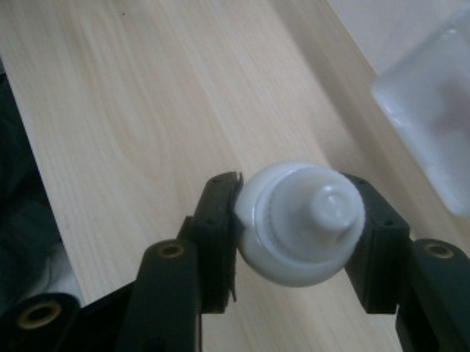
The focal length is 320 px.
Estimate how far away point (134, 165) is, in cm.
19.2
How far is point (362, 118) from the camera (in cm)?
19.7
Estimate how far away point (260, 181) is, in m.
0.085
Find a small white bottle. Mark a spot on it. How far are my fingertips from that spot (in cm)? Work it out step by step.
Where the fingertips would meet: pixel (280, 194), depth ≈ 11.2 cm
Small white bottle: pixel (300, 210), depth ≈ 7.1 cm
Forward = object depth - fingertip depth = 7.1 - 11.2 = -4.1 cm
Right of the fingertips ≈ 0.1 cm
Down from the fingertips ≈ 0.1 cm
Straight-line distance = sqrt(forward^2 + right^2 + down^2) = sqrt((-4.1)^2 + 0.1^2 + 0.1^2) = 4.1 cm
